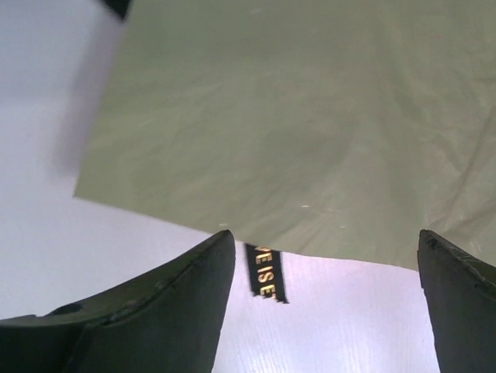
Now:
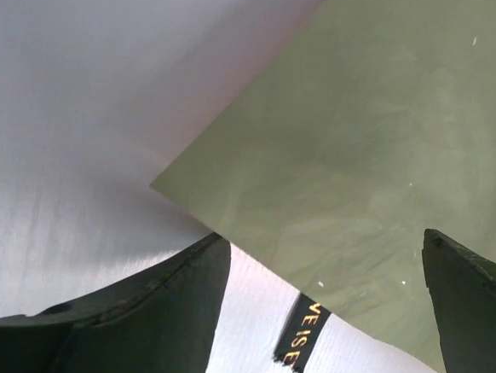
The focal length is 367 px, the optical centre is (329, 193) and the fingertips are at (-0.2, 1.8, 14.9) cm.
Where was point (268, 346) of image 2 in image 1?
[241, 285]
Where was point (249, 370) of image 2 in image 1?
[236, 306]
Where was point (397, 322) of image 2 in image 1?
[347, 245]
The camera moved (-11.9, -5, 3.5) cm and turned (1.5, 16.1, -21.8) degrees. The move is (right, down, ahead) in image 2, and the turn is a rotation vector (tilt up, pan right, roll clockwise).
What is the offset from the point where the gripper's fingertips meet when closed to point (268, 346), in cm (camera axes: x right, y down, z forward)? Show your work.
In image 1: (241, 285)
Lens distortion: small
With the camera's turn undone = (241, 285) rotated by (-1.5, -16.1, 21.8) degrees = (87, 242)
Shift in x = 87 − 268 = -181 px
Pixels from centre = 87 − 329 = -242 px
Depth = (focal length × move right − pixels from centre × move ahead) / shift = (367 × (-11.9) − (-242) × 3.5) / (-181) = (-4367.3 − (-847)) / (-181) = -3520.3 / (-181) = 19.4 cm
Right of the camera = (x − centre x) × depth / focal length = (268 − 329) × 19.4 / 367 = -3.2 cm
Down from the camera = (y − centre y) × depth / focal length = (346 − 193) × 19.4 / 367 = 8.1 cm
From the fingertips = (right, down, depth) − fingertips = (-3.2, 8.1, 19.4) − (-0.2, 1.8, 14.9) = (-3.0, 6.3, 4.5) cm
Would the fingertips close on that exact spot? no
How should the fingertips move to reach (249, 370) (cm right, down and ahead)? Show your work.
In image 1: (236, 306)
Lens distortion: small
With the camera's turn undone = (236, 306) rotated by (-1.5, -16.1, 21.8) degrees = (70, 263)
Shift in x = 70 − 249 = -179 px
Pixels from centre = 70 − 329 = -259 px
Depth = (focal length × move right − pixels from centre × move ahead) / shift = (367 × (-11.9) − (-259) × 3.5) / (-179) = (-4367.3 − (-906.5)) / (-179) = -3460.8 / (-179) = 19.3 cm
Right of the camera = (x − centre x) × depth / focal length = (249 − 329) × 19.3 / 367 = -4.2 cm
Down from the camera = (y − centre y) × depth / focal length = (370 − 193) × 19.3 / 367 = 9.3 cm
From the fingertips = (right, down, depth) − fingertips = (-4.2, 9.3, 19.3) − (-0.2, 1.8, 14.9) = (-4.0, 7.5, 4.4) cm
Would the fingertips close on that exact spot? no
